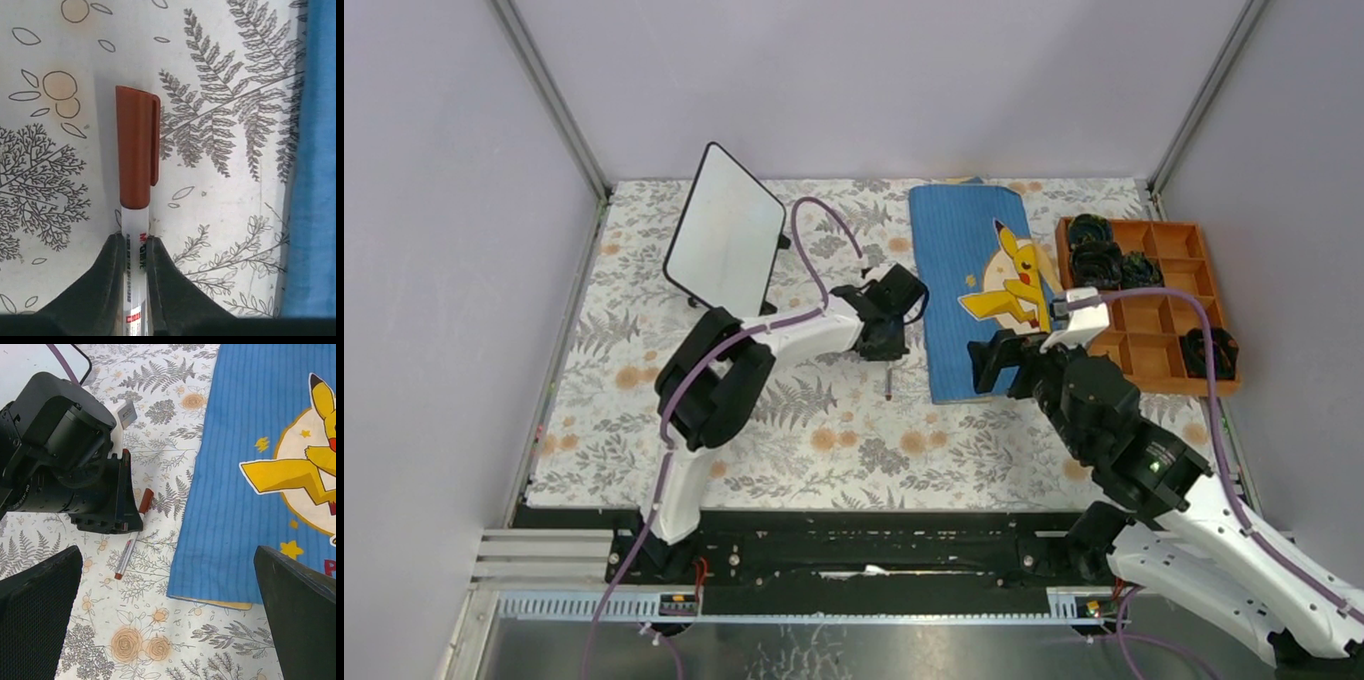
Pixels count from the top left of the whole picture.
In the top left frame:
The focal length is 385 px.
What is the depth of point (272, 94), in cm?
14.0
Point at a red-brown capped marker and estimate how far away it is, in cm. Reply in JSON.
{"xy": [136, 147], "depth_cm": 13.0}
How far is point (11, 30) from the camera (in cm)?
11.8
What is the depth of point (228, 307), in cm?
17.5
